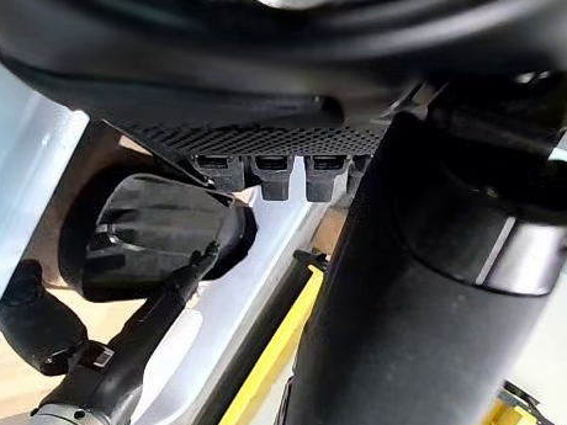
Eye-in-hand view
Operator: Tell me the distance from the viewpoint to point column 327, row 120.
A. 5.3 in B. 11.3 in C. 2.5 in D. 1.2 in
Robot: C
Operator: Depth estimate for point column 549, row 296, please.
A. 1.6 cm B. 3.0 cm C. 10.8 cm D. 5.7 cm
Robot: D
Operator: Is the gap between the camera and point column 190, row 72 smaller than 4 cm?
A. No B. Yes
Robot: A
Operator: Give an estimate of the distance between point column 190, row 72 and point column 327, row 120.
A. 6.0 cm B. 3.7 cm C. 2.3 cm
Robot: C
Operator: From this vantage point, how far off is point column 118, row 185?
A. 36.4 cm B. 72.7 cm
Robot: A
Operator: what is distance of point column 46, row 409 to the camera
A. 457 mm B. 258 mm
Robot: B
